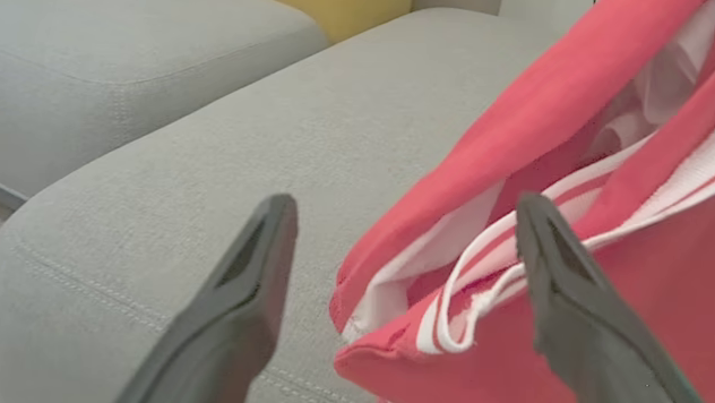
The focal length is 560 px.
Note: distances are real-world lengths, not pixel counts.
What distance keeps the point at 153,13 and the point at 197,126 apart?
409 millimetres

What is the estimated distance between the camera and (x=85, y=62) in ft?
2.524

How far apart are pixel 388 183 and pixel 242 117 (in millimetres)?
201

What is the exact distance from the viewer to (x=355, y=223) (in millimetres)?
485

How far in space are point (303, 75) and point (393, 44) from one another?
22.8 cm

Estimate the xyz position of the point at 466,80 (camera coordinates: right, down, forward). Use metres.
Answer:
(0.162, -0.180, 0.801)

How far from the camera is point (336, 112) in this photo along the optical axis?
2.144 feet

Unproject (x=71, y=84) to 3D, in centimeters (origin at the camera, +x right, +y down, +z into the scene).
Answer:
(-37.4, -15.6, 75.5)

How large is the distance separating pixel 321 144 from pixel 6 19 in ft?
1.910

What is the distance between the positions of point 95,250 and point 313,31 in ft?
2.341

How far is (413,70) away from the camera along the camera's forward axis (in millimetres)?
806

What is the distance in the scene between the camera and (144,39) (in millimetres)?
833

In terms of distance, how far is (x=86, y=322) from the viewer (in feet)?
1.490

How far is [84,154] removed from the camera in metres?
0.774

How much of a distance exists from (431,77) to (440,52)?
5.66 inches

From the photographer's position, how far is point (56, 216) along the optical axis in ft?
1.663

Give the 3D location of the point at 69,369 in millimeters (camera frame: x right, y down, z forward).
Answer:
(-224, 130, 472)

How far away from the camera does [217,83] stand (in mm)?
841
